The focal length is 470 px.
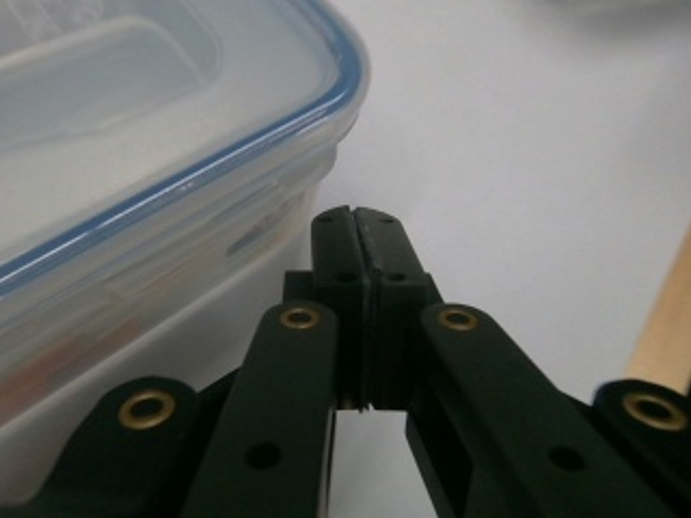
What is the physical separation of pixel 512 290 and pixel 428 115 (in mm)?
75

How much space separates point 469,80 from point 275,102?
84mm

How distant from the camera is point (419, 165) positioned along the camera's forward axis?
0.576 feet

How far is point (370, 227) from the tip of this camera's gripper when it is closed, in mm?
8

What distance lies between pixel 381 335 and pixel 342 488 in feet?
0.20

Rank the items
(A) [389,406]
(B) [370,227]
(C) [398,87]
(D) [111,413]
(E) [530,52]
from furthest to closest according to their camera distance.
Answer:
(E) [530,52], (C) [398,87], (B) [370,227], (A) [389,406], (D) [111,413]

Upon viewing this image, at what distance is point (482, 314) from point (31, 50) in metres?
0.18

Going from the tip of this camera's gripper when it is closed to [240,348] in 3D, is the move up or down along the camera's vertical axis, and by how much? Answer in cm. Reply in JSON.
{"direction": "down", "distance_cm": 3.1}

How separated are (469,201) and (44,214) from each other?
0.14m

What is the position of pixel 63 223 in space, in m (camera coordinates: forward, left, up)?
(0.136, 0.085, 0.011)

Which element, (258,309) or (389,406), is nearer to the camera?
(389,406)

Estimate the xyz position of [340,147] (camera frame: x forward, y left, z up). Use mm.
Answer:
(171, 2, 40)

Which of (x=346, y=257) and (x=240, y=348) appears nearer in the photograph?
(x=346, y=257)

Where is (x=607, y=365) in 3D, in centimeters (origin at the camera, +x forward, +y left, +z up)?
(15.7, -8.5, -3.5)

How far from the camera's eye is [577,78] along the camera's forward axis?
212mm

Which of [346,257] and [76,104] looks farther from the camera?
[76,104]

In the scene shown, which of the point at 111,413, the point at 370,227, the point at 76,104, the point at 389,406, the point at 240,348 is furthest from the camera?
the point at 76,104

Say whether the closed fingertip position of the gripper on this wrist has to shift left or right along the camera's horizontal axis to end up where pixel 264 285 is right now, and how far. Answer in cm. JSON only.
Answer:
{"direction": "left", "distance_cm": 2.3}

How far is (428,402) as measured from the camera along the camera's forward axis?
0.08 meters

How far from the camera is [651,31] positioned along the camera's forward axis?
0.23m

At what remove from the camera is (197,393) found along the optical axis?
2.51 inches

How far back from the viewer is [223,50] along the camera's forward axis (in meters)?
0.18

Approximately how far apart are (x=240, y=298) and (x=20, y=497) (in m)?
0.07

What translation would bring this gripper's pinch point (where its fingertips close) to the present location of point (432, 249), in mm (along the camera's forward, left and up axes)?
(54, -31, -1)

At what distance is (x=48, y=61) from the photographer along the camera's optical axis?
163mm

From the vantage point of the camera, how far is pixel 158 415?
2.37 inches

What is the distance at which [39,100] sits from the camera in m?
0.16
